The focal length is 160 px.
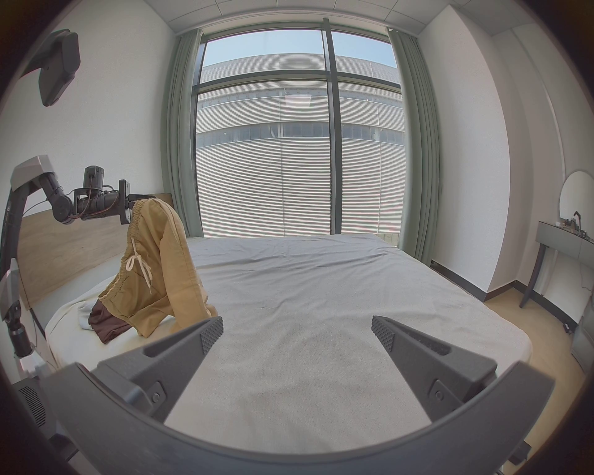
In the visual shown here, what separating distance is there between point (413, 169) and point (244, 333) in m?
1.79

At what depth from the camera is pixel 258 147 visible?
141.6 cm

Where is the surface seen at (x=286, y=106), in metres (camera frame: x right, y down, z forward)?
(-0.091, -1.289, 1.316)

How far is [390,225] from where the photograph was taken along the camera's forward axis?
5.069 ft

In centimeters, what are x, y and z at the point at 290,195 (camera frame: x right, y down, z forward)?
(-6.0, -41.2, 155.3)

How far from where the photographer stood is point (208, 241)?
1347 mm

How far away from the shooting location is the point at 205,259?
37.14 inches

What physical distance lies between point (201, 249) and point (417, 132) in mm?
2222

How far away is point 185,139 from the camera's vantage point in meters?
1.17

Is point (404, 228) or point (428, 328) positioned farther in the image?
point (404, 228)

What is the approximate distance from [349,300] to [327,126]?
1.58m

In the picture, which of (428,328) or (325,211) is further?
(325,211)

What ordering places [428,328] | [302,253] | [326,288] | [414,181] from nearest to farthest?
1. [428,328]
2. [326,288]
3. [302,253]
4. [414,181]

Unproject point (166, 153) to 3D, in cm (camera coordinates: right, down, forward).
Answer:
(-128.4, -82.6, 120.2)

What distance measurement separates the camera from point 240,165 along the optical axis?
1453 millimetres

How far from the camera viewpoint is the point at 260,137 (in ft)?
4.56

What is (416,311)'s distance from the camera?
0.44m

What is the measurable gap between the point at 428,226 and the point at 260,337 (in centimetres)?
180.7

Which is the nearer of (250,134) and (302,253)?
(302,253)

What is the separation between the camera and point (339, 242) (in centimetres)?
123.4

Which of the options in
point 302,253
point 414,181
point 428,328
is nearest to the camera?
point 428,328

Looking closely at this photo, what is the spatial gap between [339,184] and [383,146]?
0.63m

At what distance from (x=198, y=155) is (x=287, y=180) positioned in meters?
0.99
